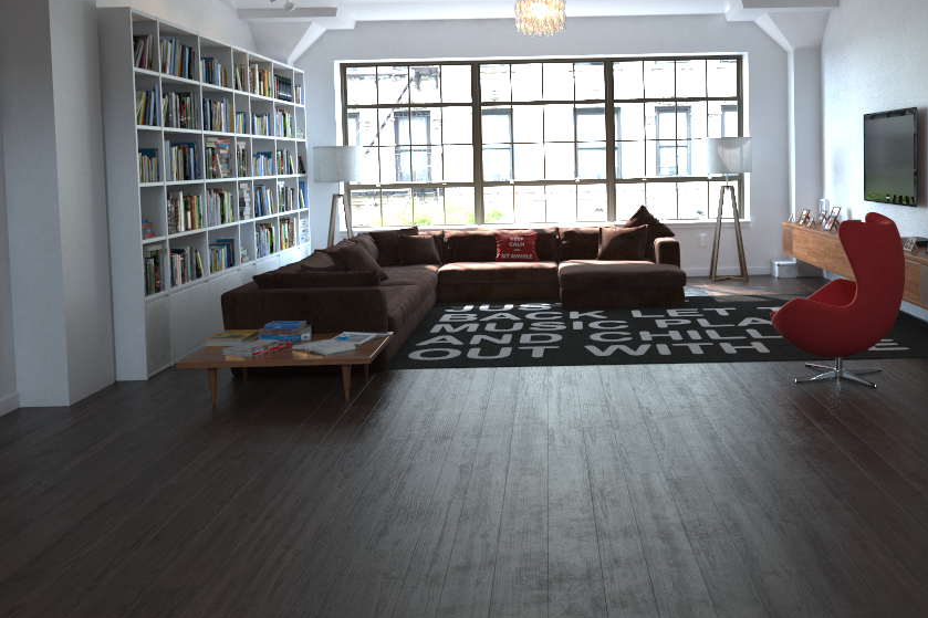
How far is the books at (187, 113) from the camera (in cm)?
749.5
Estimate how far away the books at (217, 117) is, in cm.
816.3
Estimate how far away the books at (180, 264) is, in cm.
728.3
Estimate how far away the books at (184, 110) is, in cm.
744.3
